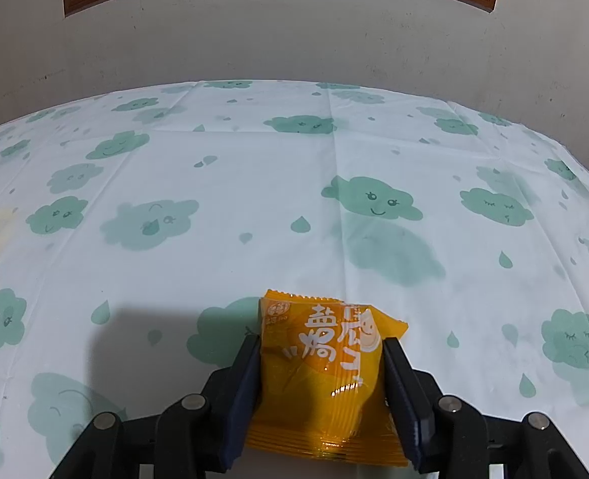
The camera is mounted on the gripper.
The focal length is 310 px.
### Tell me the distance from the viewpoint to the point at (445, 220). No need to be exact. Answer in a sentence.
The point at (445, 220) has a depth from the camera of 19 centimeters.

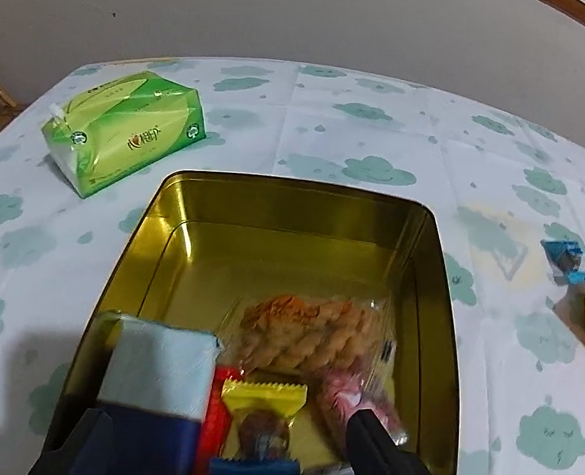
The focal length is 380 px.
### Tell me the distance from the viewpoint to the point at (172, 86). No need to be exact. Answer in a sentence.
The point at (172, 86) has a depth from the camera of 32 centimeters.

